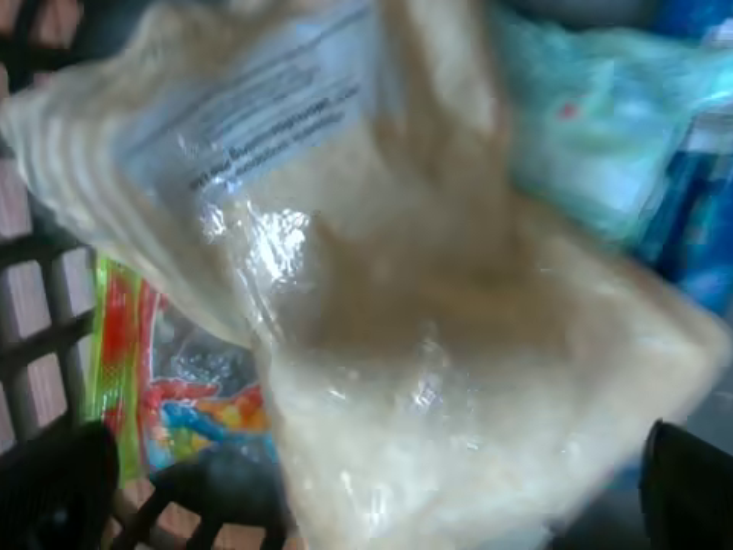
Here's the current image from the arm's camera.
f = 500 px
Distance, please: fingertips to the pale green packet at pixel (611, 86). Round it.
15 cm
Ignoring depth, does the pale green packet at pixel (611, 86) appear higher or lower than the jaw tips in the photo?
higher
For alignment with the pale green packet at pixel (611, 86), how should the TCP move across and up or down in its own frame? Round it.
right: 8 cm and up: 6 cm
